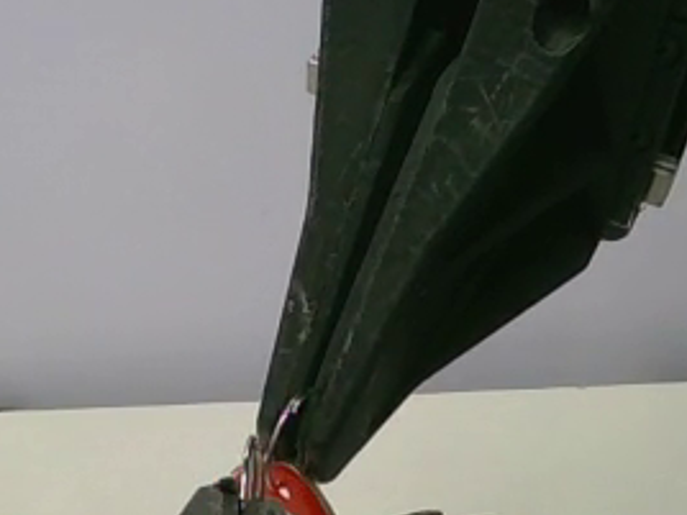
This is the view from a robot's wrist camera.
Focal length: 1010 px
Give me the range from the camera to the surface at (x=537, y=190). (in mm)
182 millimetres

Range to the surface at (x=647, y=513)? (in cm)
59.2 centimetres

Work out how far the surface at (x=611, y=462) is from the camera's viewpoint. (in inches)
25.5 inches

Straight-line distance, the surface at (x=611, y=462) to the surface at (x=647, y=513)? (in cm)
5.9 centimetres

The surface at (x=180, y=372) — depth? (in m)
0.900 metres

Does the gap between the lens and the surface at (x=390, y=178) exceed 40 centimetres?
nope

